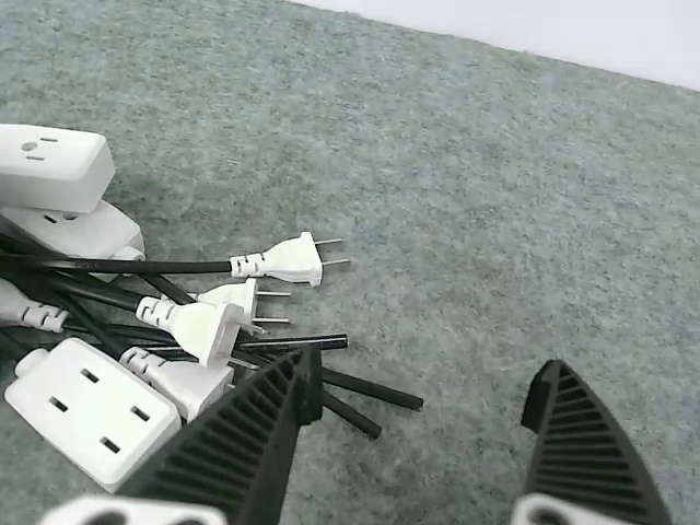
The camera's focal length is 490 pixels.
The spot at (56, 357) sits 6 in from the camera.
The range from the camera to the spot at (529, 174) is 11 in.
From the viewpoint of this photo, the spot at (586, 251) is 10 in away.
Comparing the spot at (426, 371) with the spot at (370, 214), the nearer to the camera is the spot at (426, 371).
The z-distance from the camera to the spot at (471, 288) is 9 in.
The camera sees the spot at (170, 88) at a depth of 11 in.
